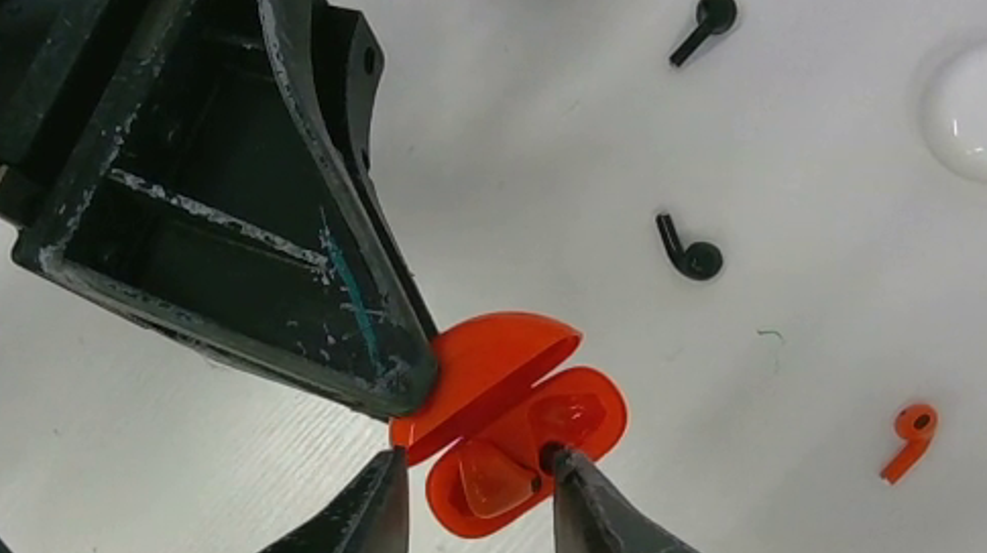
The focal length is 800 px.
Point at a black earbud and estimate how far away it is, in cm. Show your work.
Location: (701, 261)
Endpoints: (659, 234), (717, 272)
Apparent size = sqrt((717 - 659)**2 + (272 - 234)**2) = 69 px
True size ~ 2.7 cm
Depth = focal length * true size / apparent size = 800 * 2.7 / 69 = 31.3 cm
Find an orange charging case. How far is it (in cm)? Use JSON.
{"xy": [501, 417], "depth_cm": 16.6}
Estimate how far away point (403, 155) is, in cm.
34.2
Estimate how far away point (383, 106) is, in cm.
34.5
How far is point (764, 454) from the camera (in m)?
0.309
